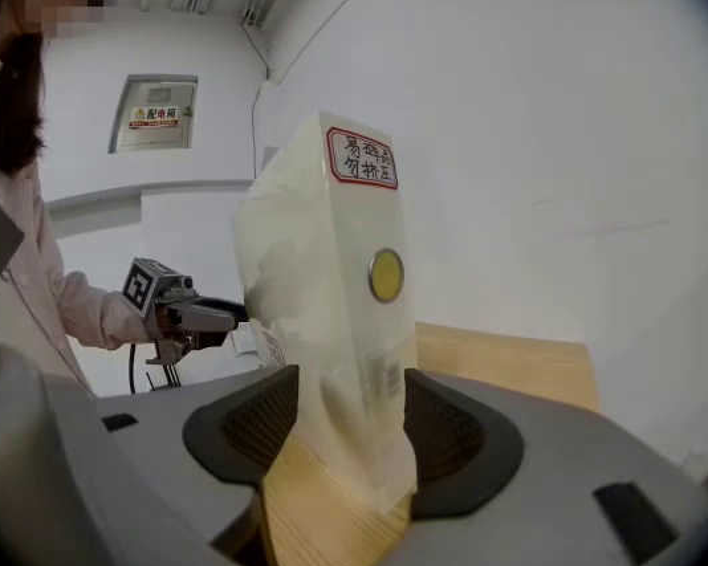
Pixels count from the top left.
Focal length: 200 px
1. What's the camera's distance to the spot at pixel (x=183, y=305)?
The spot at pixel (x=183, y=305) sits about 0.223m away.
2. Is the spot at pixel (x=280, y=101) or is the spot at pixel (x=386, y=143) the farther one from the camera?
The spot at pixel (x=280, y=101) is further away.
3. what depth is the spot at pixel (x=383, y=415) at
Around 0.112m.
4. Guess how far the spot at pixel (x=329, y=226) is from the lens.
It's 0.099m away.
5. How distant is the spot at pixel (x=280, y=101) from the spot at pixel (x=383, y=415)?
It's about 1.341m.
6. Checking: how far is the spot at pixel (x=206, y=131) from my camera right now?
The depth is 0.739m.
